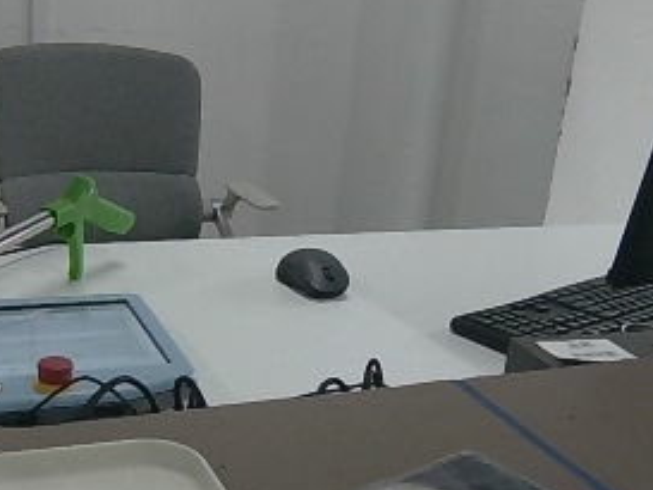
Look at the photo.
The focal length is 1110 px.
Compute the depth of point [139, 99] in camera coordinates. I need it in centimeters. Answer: 233.5 cm
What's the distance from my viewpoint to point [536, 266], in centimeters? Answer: 152.1 cm
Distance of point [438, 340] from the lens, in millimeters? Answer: 1207 mm
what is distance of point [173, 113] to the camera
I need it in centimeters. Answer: 237.3 cm
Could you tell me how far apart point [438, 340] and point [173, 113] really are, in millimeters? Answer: 1305 mm
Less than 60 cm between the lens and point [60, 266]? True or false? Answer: false
